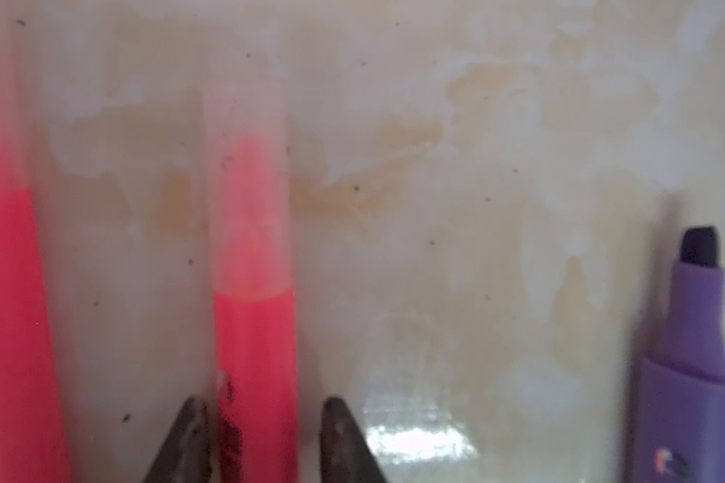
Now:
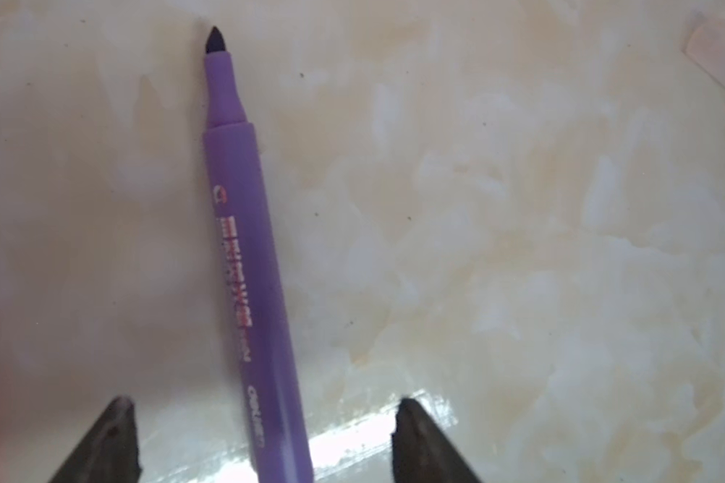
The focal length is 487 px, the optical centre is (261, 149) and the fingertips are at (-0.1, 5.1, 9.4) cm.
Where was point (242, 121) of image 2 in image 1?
out of view
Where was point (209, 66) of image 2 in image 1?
[684, 279]
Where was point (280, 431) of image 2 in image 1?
out of view
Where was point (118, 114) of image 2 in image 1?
[531, 303]
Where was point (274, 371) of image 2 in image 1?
out of view
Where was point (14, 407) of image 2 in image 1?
out of view
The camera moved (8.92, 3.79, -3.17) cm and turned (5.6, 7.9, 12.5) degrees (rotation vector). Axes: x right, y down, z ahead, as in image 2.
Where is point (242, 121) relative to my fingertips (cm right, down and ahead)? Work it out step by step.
Same point in image 1: out of view, so can't triangulate
Depth ≈ 13.5 cm
Right of the camera = (x − centre x) × depth ÷ focal length = (242 − 261) × 13.5 ÷ 487 = -0.5 cm
Down from the camera = (y − centre y) × depth ÷ focal length = (121 − 149) × 13.5 ÷ 487 = -0.8 cm
Offset = (right, down, depth) − fingertips = (-0.5, -0.8, 13.5) − (-0.1, 5.1, 9.4) = (-0.4, -5.9, 4.1) cm
Between the fingers? no
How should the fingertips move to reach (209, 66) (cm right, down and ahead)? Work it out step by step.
Same point in image 1: (684, 279)
Lens distortion: small
Corrected for the turn = (684, 279) rotated by (-5.6, -7.9, -12.5) degrees = (606, 234)
Parallax in x = 606 − 209 = 397 px
Pixels from centre = 606 − 261 = 345 px
Depth = (focal length × move right − pixels from centre × move ahead) ÷ parallax = (487 × 8.92 − 345 × (-3.17)) ÷ 397 = (4344.04 − (-1093.65)) ÷ 397 = 5437.69 ÷ 397 = 13.7 cm
Right of the camera = (x − centre x) × depth ÷ focal length = (209 − 261) × 13.7 ÷ 487 = -1.5 cm
Down from the camera = (y − centre y) × depth ÷ focal length = (66 − 149) × 13.7 ÷ 487 = -2.3 cm
Offset = (right, down, depth) − fingertips = (-1.5, -2.3, 13.7) − (-0.1, 5.1, 9.4) = (-1.4, -7.4, 4.3) cm
Between the fingers? no
